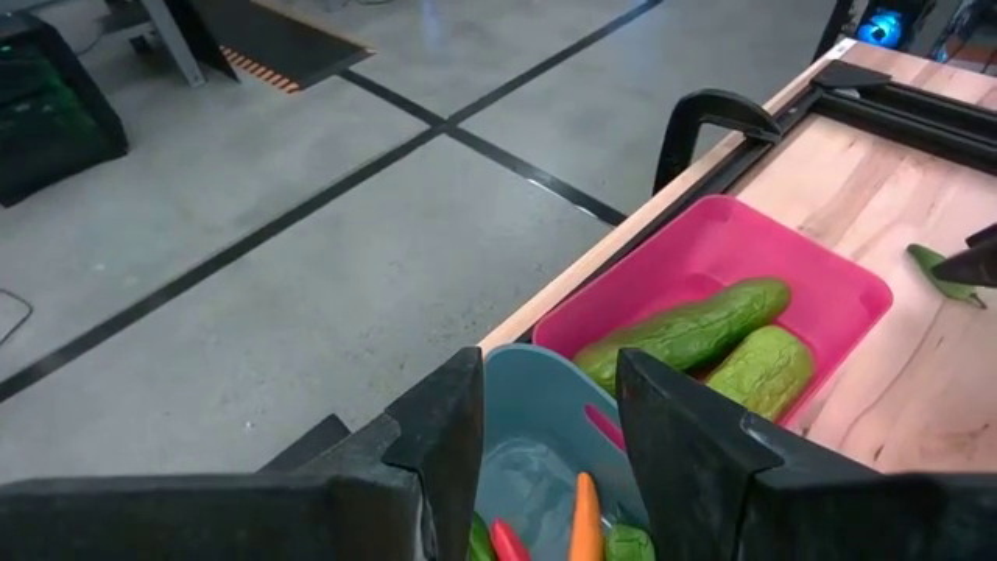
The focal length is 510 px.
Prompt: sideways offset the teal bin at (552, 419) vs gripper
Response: Should be 1.6 cm right.

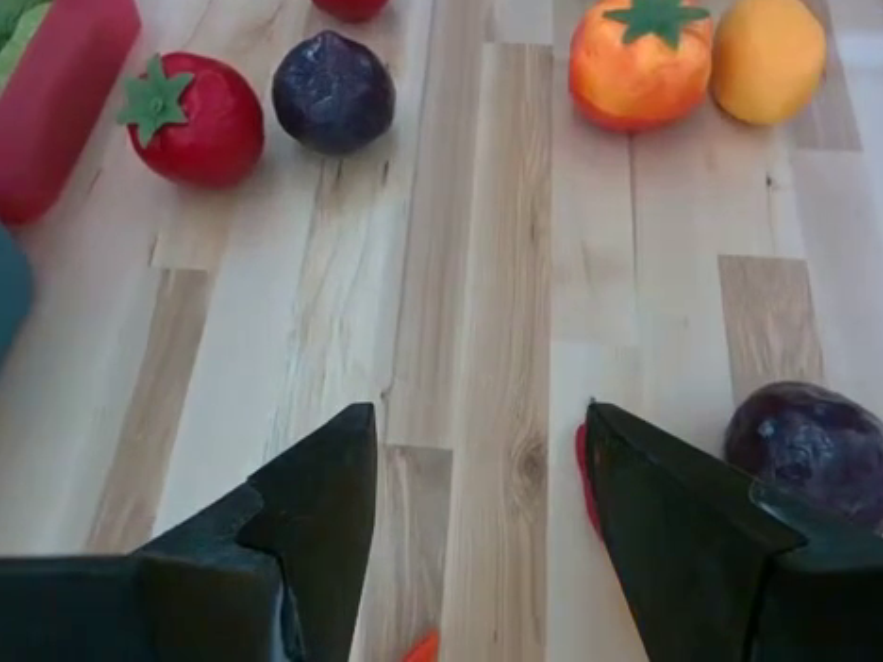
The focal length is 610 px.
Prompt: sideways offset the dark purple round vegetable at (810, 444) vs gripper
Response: Should be 13.5 cm right.

